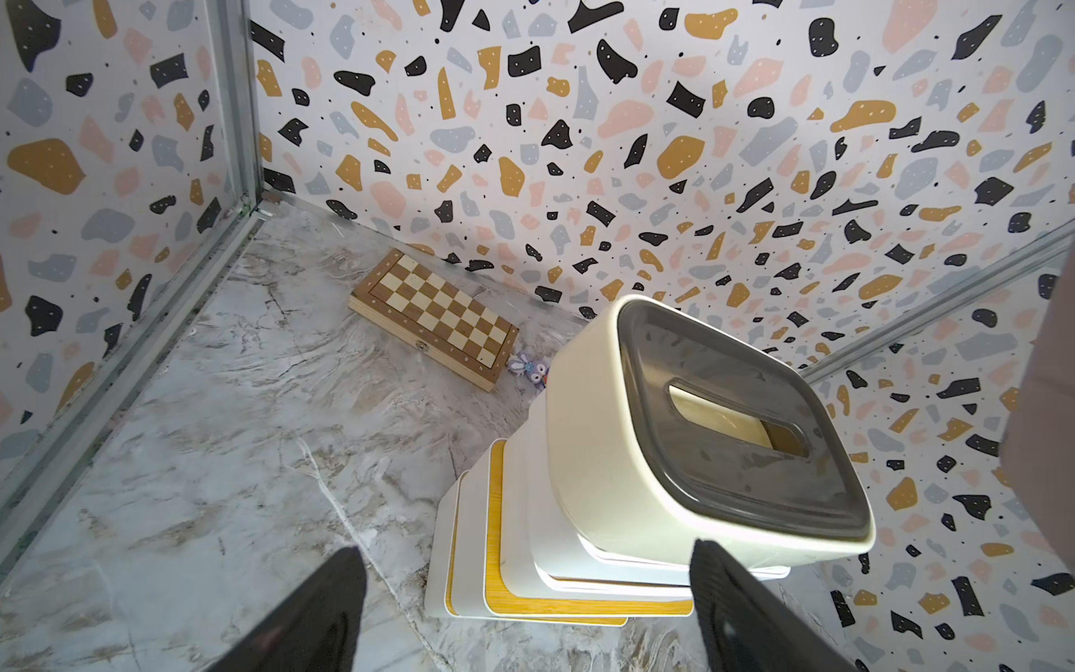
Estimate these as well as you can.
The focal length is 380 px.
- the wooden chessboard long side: 9.3 in.
